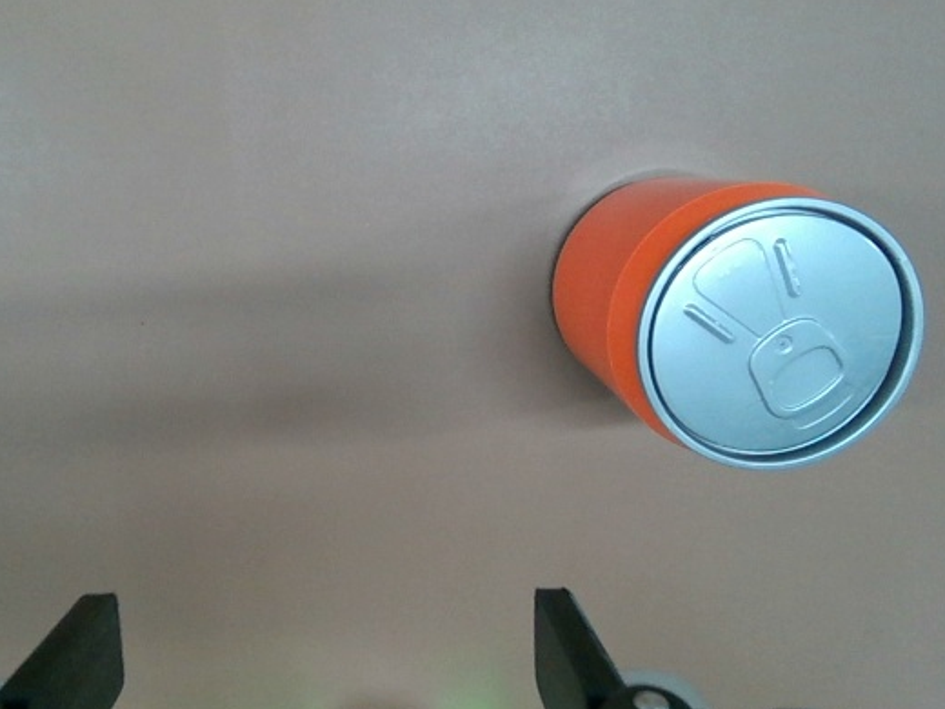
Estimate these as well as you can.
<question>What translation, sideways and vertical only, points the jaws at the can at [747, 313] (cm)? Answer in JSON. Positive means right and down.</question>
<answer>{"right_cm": 22.9, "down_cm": -4.9}</answer>
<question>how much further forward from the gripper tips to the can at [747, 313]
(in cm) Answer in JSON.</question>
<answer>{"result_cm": 24.6}</answer>
